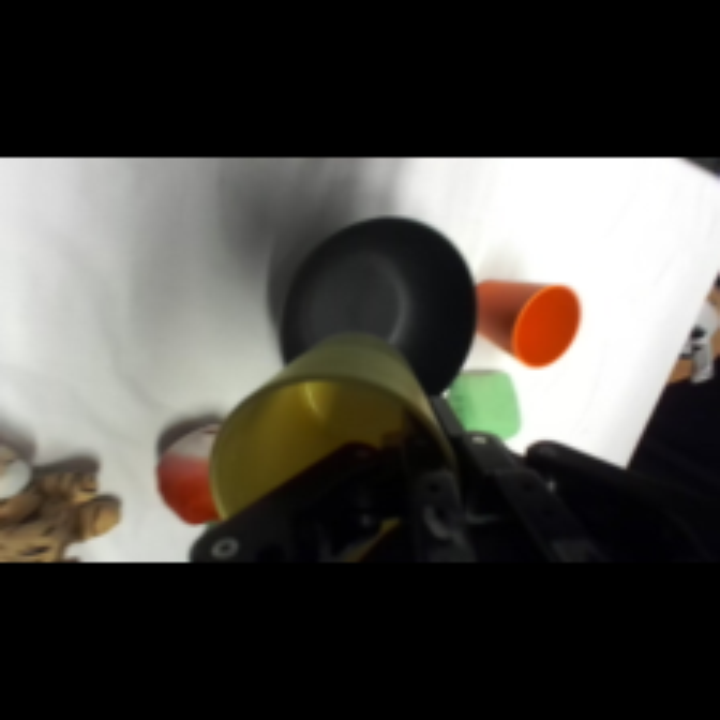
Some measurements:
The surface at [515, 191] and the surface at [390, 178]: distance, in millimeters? Taking depth into account, the surface at [515, 191] and the surface at [390, 178] are 140 millimeters apart.
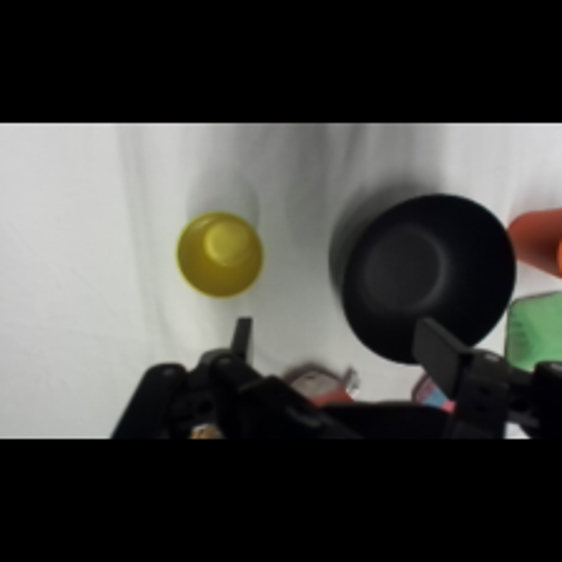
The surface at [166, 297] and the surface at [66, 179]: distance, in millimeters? Taking depth into account, the surface at [166, 297] and the surface at [66, 179] are 163 millimeters apart.
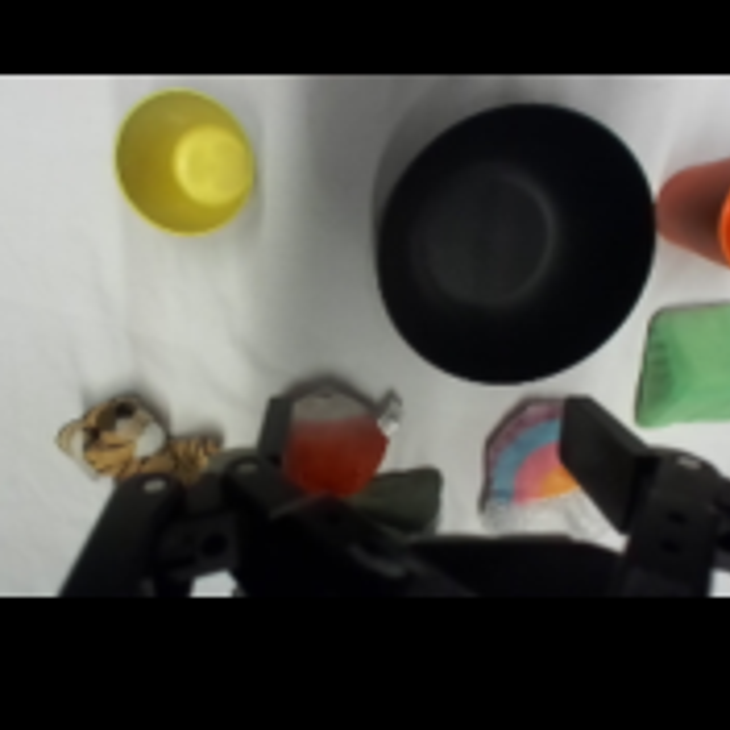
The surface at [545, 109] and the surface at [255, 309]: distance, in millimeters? Taking depth into account, the surface at [545, 109] and the surface at [255, 309] are 238 millimeters apart.
